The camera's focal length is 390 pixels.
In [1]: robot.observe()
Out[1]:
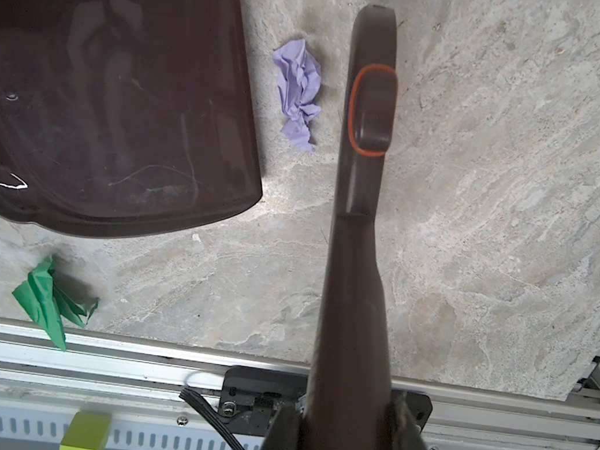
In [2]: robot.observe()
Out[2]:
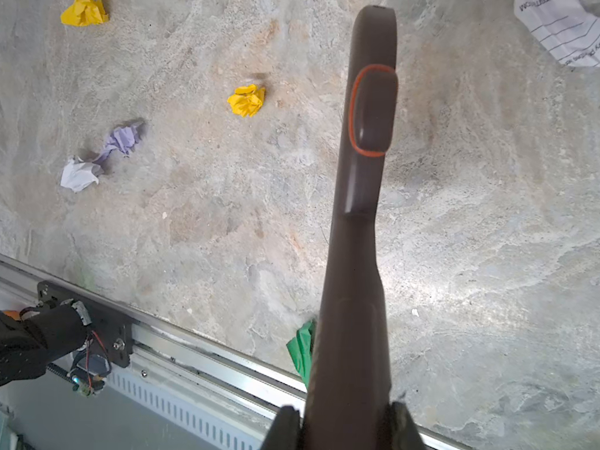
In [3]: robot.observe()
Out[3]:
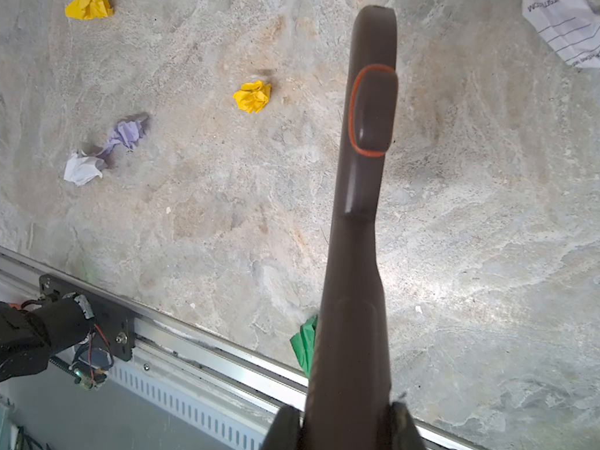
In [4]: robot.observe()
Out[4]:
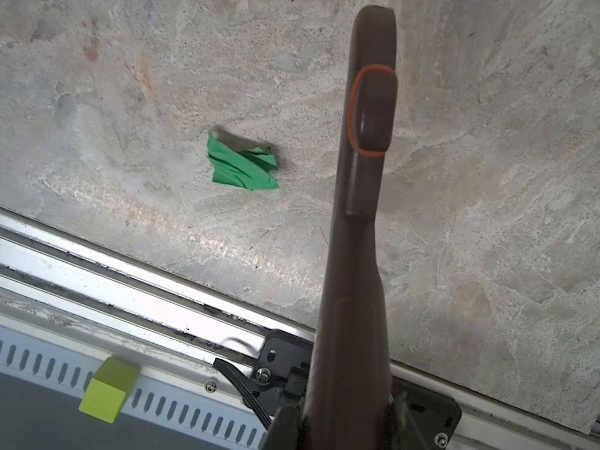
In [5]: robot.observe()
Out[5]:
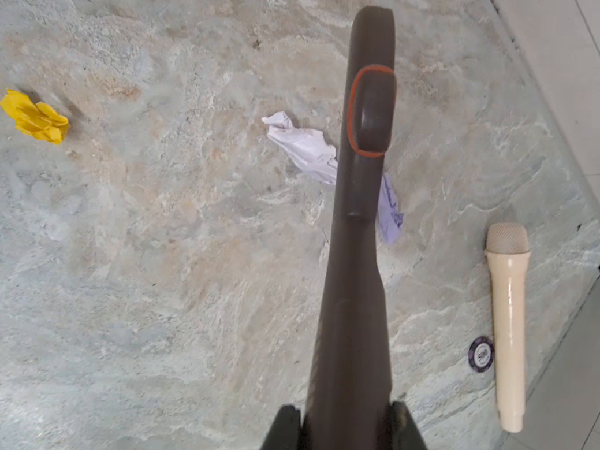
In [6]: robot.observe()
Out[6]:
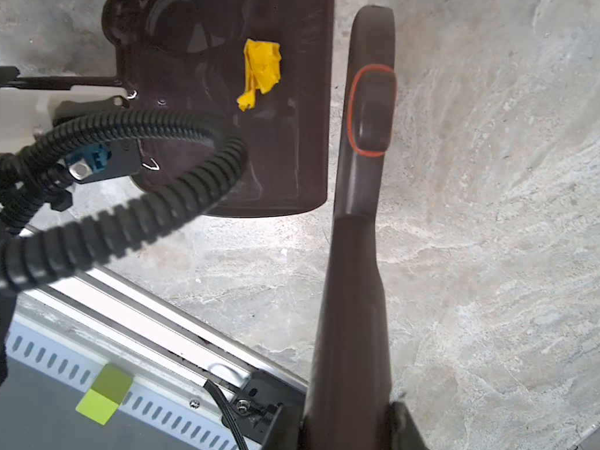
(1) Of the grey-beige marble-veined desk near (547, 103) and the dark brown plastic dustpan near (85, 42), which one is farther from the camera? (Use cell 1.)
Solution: That would be the grey-beige marble-veined desk.
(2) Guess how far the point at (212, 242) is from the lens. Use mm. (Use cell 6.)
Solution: The depth is 346 mm.
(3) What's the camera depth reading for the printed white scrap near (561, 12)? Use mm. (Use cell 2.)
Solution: Approximately 229 mm.
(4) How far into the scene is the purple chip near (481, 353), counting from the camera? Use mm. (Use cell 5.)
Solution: Depth: 461 mm.
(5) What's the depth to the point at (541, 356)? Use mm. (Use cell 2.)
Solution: The depth is 286 mm.
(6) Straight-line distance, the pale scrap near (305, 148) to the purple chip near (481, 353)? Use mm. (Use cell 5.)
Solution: About 320 mm.
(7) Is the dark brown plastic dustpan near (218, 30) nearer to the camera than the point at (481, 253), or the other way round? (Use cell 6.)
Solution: Going with the dark brown plastic dustpan near (218, 30).
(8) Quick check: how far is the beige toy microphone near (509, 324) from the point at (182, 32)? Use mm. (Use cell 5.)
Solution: approx 446 mm
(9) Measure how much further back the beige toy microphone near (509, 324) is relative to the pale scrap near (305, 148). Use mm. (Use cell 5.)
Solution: Estimated 87 mm.
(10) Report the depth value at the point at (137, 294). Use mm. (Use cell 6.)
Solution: That's 368 mm.
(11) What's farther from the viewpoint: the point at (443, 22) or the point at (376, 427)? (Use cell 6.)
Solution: The point at (443, 22).
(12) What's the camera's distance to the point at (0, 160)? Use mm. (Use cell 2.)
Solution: 638 mm or so.
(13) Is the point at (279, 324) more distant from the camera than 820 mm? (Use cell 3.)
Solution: No.
